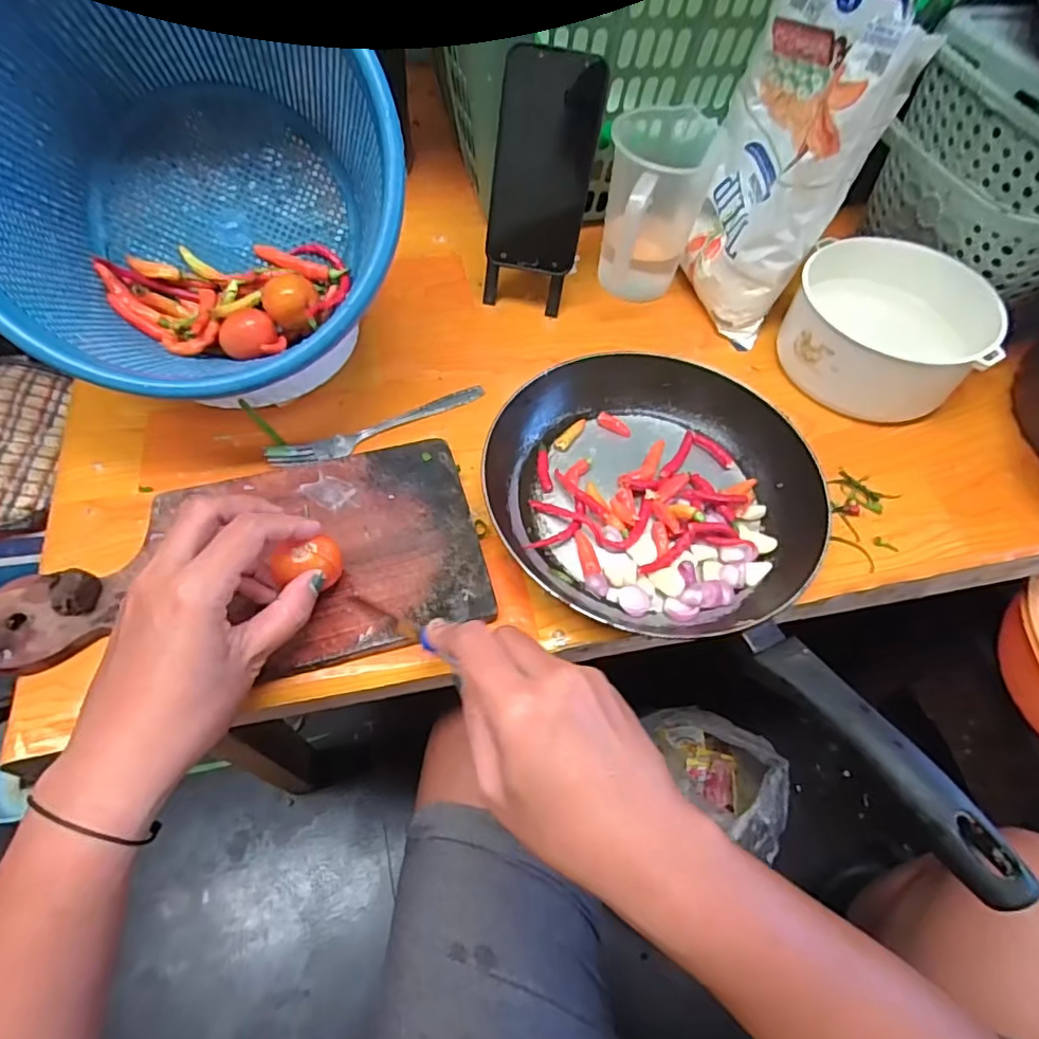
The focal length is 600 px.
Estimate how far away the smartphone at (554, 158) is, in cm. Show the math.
Edge pixels: (560, 47), (528, 268)
Physical span across the view: about 17.7 cm
Span in pixels = sqrt((560 - 528)^2 + (268 - 47)^2) = 223 px
Depth = focal length * physical span / span in pixels = 600 * 17.7 / 223 = 47.6 cm
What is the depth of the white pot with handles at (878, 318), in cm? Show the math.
Edge pixels: (777, 331), (1007, 331)
Physical span across the view: about 19.1 cm
Span in pixels = 1007 - 777 = 230 px
Depth = focal length * physical span / span in pixels = 600 * 19.1 / 230 = 49.8 cm
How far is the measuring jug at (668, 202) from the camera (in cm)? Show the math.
Edge pixels: (668, 106), (648, 301)
Physical span across the view: about 17.4 cm
Span in pixels = sqrt((668 - 648)^2 + (301 - 106)^2) = 196 px
Depth = focal length * physical span / span in pixels = 600 * 17.4 / 196 = 53.3 cm
